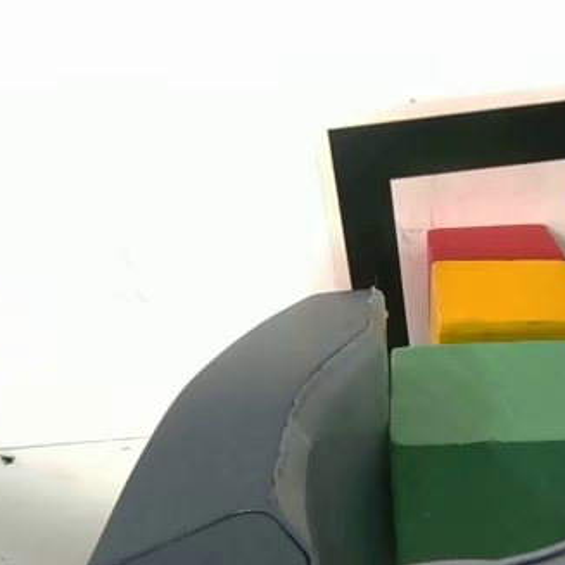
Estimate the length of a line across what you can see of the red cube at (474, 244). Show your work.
Actual size ≈ 4.1 cm
Edges: (427, 247), (556, 241)
Size in pixels = √((556 − 427)² + (247 − 241)²) = 129 px
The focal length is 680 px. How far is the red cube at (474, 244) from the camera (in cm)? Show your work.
Depth = focal length × actual size / size in pixels = 680 × 4.1 / 129 = 21.6 cm
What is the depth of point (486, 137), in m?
0.21
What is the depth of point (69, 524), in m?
0.30
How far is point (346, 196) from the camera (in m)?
0.23
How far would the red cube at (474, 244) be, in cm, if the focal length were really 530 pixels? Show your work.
Depth = focal length × actual size / size in pixels = 530 × 4.1 / 129 = 16.8 cm
